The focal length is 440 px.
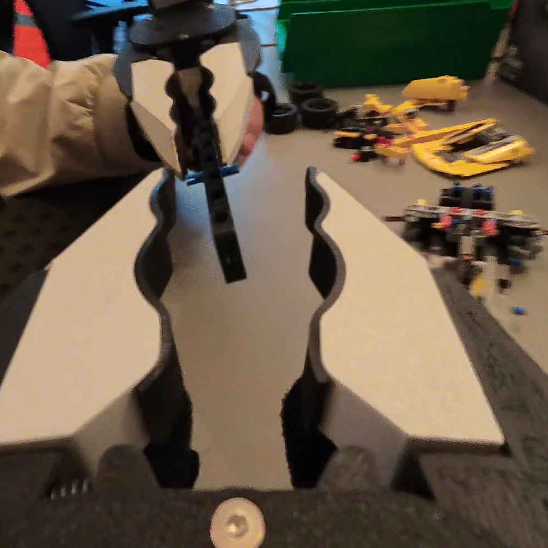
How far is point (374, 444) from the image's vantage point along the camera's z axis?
0.070 m

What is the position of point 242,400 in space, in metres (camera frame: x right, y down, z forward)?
(-0.019, 0.068, 0.257)

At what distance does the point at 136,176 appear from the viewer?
419 millimetres

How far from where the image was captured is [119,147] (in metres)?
0.360

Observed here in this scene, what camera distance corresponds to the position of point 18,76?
0.370 metres

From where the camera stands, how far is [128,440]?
0.071m

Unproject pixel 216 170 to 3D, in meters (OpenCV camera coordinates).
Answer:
(-0.025, -0.045, 0.184)

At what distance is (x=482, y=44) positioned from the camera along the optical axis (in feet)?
1.850

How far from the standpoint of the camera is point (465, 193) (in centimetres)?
36.1

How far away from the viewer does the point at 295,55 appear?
1.841 ft

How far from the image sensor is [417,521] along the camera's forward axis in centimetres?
5.5

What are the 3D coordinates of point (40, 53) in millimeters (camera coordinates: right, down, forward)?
(-1122, -1062, 1937)
